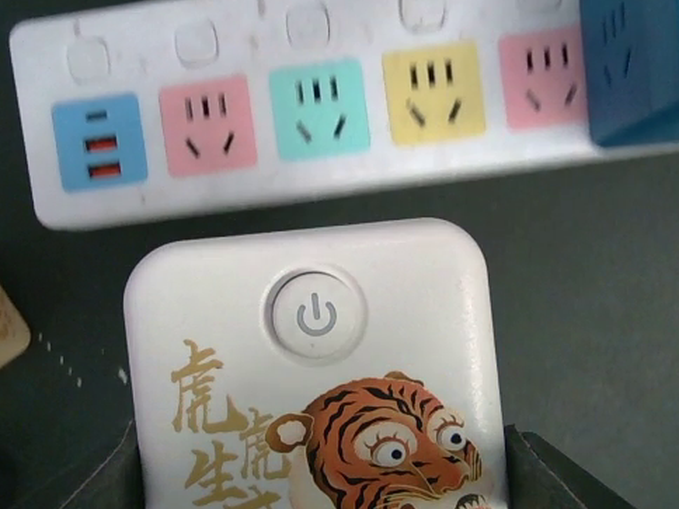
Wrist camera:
* **the surface at (465, 279) vs the surface at (249, 178) nearer:** The surface at (465, 279).
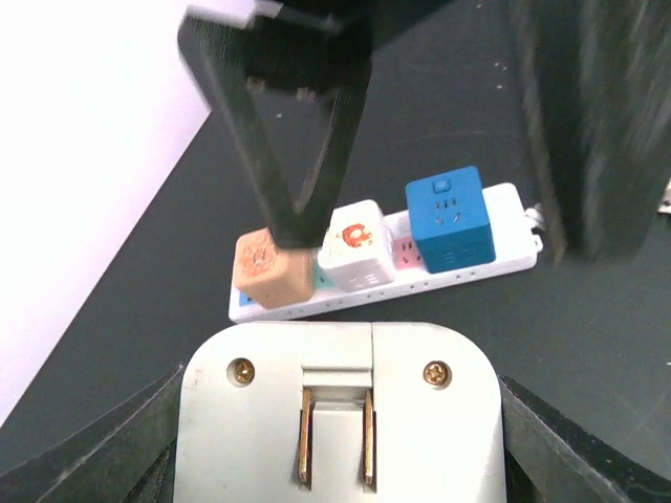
* **the surface at (51, 210) vs the surface at (389, 356) nearer:** The surface at (389, 356).
